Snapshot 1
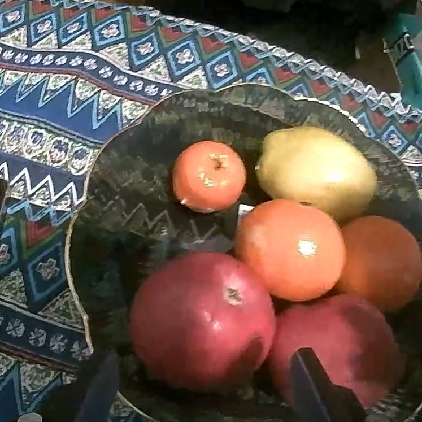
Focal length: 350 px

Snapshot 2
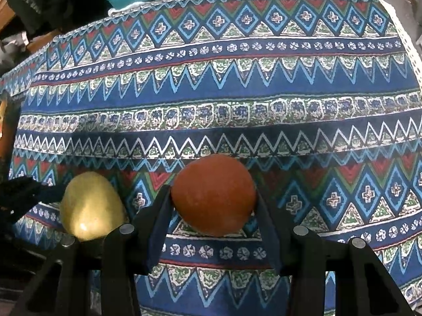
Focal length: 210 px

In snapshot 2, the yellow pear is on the left.
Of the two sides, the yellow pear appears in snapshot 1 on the right.
